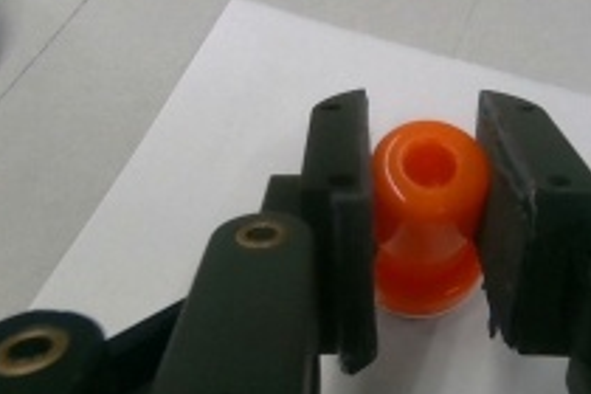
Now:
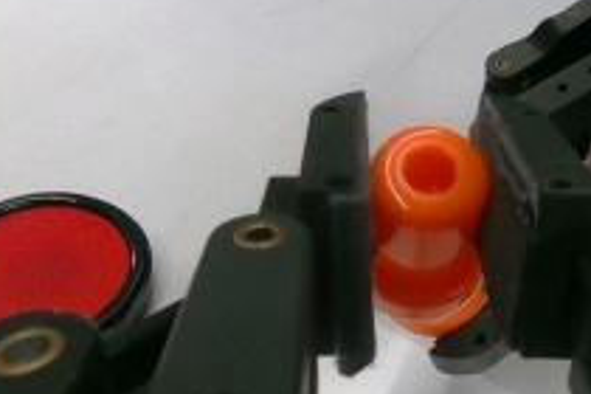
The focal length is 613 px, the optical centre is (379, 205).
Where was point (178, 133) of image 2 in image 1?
out of view
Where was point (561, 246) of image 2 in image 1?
on the gripper
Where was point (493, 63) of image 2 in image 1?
moved
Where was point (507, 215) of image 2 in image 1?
on the gripper
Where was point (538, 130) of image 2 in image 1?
on the gripper
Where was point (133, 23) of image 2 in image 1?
out of view
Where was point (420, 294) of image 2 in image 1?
moved
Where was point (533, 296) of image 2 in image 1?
on the gripper
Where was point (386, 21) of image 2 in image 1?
out of view
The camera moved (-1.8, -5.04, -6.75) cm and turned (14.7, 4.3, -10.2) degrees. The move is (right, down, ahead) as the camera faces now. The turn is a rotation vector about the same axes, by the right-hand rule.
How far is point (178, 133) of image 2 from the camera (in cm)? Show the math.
Same point in image 1: out of view, so can't triangulate
Estimated depth ≈ 27.0 cm
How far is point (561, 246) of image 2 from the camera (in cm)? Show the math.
Same point in image 1: it moves with the camera, so can't triangulate
Estimated depth ≈ 8.1 cm
